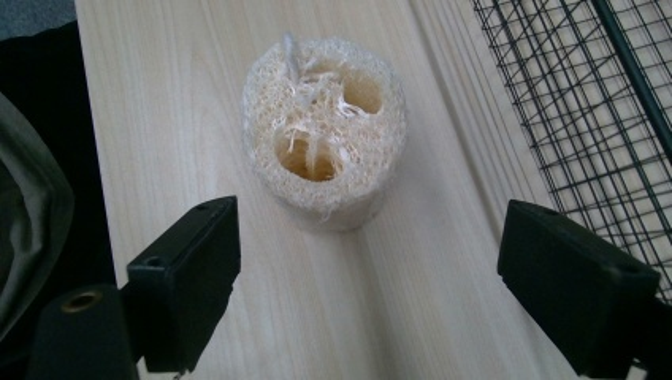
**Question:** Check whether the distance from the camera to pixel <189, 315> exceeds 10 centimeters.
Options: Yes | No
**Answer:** No

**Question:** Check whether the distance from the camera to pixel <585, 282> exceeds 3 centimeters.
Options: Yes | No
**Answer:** Yes

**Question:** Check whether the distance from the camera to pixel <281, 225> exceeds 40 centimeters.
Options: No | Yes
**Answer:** No

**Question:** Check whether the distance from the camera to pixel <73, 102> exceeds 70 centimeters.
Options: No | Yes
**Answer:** No

